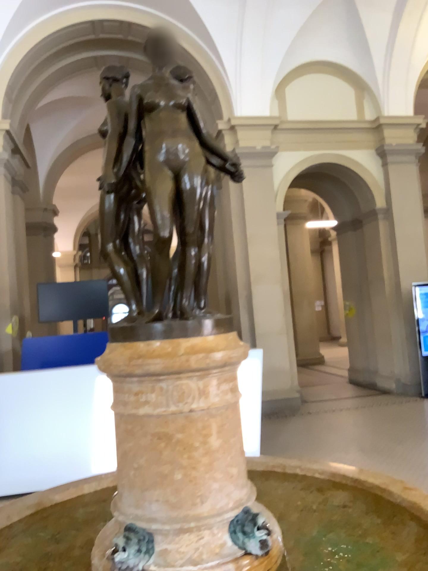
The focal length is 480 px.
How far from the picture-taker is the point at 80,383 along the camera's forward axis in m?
4.68

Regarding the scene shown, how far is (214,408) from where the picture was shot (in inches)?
60.0

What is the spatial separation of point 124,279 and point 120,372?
360 mm

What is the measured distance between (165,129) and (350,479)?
1.70 m

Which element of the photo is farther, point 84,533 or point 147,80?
point 84,533

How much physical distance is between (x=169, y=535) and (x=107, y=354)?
578mm

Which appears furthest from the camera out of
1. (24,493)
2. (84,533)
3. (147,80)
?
(24,493)

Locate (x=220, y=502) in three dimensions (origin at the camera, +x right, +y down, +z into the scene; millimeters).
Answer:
(18, 675, 1490)

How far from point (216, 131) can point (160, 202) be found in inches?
16.0

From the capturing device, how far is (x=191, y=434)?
1.49m

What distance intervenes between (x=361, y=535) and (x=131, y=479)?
0.93 meters

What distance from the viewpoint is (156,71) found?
5.30ft

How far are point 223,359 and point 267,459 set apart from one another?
1.17 m

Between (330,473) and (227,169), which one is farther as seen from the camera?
(330,473)

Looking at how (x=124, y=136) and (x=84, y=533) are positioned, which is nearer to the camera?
(x=124, y=136)

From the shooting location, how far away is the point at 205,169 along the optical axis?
5.31 feet

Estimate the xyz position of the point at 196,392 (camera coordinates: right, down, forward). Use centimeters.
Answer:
(-6, 34, 150)

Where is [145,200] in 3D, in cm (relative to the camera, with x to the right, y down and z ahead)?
(-22, -27, 153)

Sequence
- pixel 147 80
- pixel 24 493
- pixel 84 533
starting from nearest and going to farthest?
pixel 147 80, pixel 84 533, pixel 24 493

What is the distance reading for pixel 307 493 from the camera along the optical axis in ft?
7.21

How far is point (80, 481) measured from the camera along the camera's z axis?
2.39m

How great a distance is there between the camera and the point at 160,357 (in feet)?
4.86

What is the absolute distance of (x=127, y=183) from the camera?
169 cm
